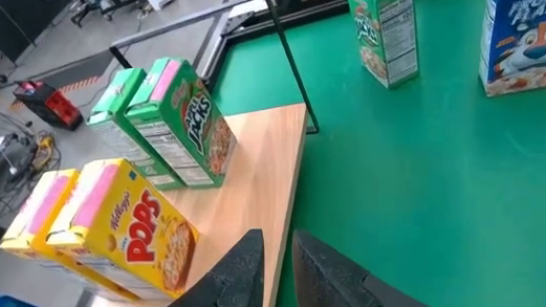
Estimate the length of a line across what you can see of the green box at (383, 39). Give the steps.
Physical size ≈ 6.6 cm
Edges: (358, 41), (415, 37)
Size in the image = √((415 - 358)² + (41 - 37)²) = 57 px
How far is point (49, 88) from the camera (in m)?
2.610
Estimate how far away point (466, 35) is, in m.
0.416
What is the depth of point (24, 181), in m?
2.540
